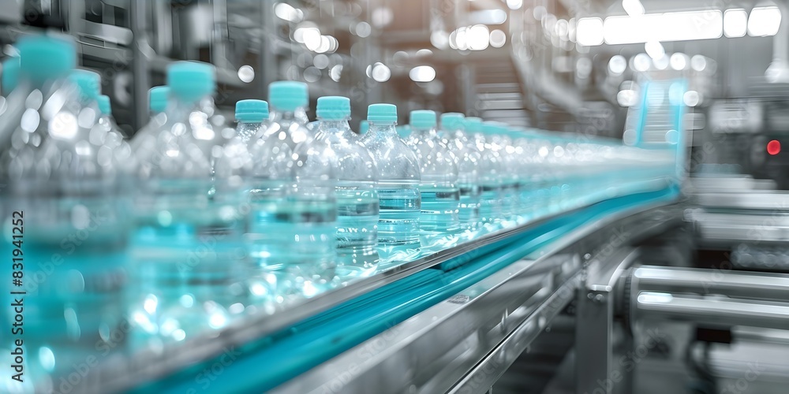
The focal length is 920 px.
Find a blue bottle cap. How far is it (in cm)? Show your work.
Position in the image: (46, 57)
Edge pixels: (19, 59), (76, 55)
Apparent size = sqrt((76 - 19)**2 + (59 - 55)**2) = 57 px
Physical size ~ 3.1 cm
Depth = focal length * physical size / apparent size = 920 * 3.1 / 57 = 50.0 cm
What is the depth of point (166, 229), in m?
0.63
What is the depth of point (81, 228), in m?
0.49
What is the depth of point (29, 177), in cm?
50.1
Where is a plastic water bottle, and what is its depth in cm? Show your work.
Position in the image: (186, 220)
Edge pixels: (181, 340), (188, 61)
Apparent size = sqrt((188 - 181)**2 + (340 - 61)**2) = 279 px
Physical size ~ 19.1 cm
Depth = focal length * physical size / apparent size = 920 * 19.1 / 279 = 63.0 cm
